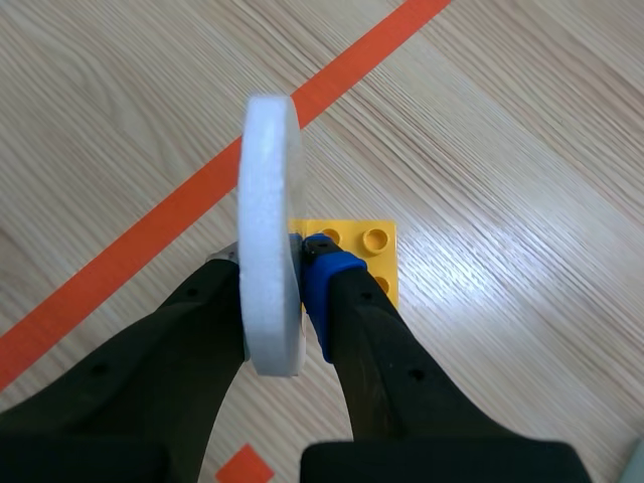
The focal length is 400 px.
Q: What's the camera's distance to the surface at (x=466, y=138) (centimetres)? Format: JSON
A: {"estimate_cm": 23.2}
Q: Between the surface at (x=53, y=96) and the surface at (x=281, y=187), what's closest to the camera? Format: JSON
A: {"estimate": "surface at (x=281, y=187)"}
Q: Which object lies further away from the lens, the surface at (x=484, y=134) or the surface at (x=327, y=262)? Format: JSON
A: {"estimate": "surface at (x=484, y=134)"}
